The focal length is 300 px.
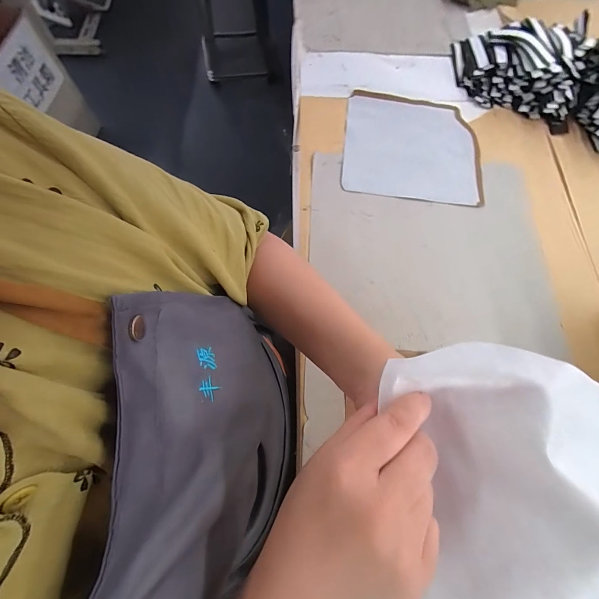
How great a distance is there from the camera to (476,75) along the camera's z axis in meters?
0.569

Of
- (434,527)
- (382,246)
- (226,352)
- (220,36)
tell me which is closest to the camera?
(434,527)

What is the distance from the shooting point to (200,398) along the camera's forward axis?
20.8 cm

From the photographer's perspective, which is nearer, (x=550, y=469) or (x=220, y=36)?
(x=550, y=469)

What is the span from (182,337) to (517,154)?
2.099 ft

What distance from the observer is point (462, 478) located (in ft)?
0.652

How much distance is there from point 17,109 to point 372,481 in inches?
9.77

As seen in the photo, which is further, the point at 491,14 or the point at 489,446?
the point at 491,14

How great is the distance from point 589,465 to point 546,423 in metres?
0.033

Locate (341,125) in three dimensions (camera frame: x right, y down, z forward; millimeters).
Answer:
(76, -315, 549)

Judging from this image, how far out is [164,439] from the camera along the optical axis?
0.184m

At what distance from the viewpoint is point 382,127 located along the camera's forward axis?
0.547 meters

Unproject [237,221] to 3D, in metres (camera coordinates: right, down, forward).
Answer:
(-0.059, -0.075, 0.292)

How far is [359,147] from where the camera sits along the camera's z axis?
1.752 ft

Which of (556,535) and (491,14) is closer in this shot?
(556,535)

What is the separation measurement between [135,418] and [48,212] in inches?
4.35

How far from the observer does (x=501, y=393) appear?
189 millimetres

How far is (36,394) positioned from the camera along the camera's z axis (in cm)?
13.6

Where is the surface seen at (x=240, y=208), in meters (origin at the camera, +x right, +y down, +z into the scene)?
(-0.064, -0.098, 0.328)

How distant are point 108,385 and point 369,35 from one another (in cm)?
90.3

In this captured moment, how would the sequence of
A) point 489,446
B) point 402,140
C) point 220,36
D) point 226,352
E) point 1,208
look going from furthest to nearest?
point 220,36 > point 402,140 > point 226,352 > point 489,446 > point 1,208

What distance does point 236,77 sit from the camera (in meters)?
1.634

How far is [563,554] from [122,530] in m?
0.236
